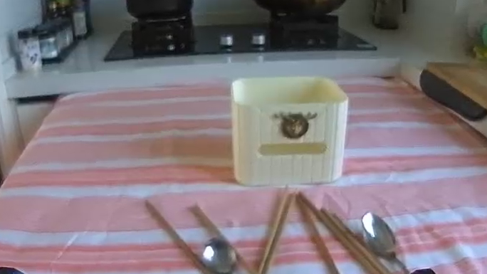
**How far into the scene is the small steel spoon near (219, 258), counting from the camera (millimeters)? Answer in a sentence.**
The distance between the lens and the small steel spoon near (219, 258) is 470 mm.

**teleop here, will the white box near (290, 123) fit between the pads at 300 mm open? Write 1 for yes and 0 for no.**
1

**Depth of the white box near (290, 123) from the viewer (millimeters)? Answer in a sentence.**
In camera coordinates, the white box near (290, 123) has a depth of 590 mm.

